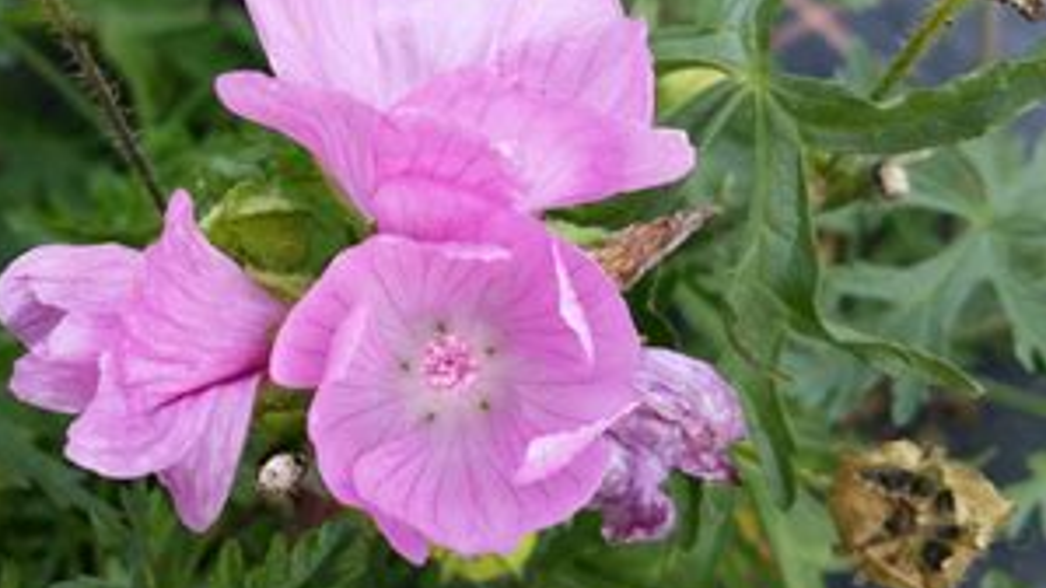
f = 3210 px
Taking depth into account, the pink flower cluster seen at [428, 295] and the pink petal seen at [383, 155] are 2 centimeters apart.
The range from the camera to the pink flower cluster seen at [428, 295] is 34 centimeters.
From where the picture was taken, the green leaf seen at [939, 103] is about 38 centimeters away.
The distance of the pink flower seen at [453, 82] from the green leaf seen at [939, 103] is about 8 centimeters.
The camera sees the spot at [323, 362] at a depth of 33 centimeters.
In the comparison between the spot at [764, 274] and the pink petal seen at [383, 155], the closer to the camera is the pink petal seen at [383, 155].
